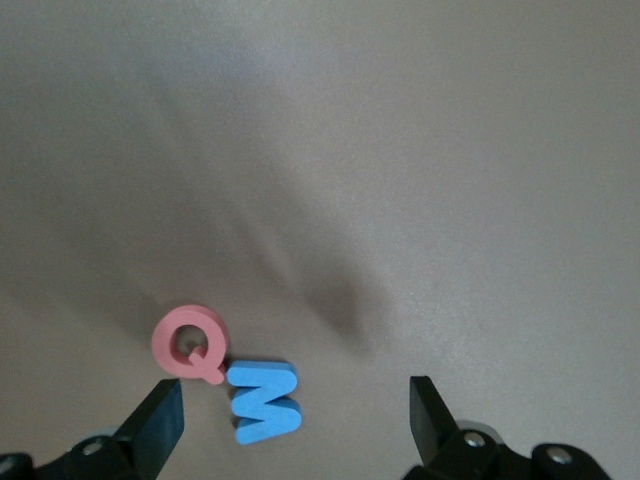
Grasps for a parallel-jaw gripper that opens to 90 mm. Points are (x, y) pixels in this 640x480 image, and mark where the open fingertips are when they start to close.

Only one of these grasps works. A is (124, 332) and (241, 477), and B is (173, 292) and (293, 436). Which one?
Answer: B

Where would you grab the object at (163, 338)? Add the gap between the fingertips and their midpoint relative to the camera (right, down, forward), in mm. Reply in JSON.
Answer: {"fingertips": [[197, 287], [250, 448]], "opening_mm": 83, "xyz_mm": [-46, 60, 181]}

